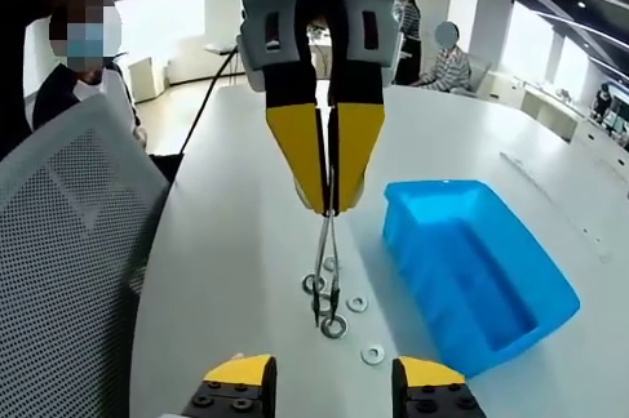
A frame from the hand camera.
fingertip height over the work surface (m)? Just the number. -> 0.047
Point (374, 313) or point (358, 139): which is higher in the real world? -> point (358, 139)
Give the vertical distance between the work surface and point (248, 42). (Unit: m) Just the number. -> 0.169
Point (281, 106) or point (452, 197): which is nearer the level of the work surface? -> point (452, 197)
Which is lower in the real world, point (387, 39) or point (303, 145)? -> point (303, 145)
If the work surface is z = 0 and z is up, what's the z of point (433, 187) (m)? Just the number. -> 0.049
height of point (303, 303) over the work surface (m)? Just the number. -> 0.000
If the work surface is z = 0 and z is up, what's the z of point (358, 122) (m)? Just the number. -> 0.138
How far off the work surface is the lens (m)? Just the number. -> 0.179
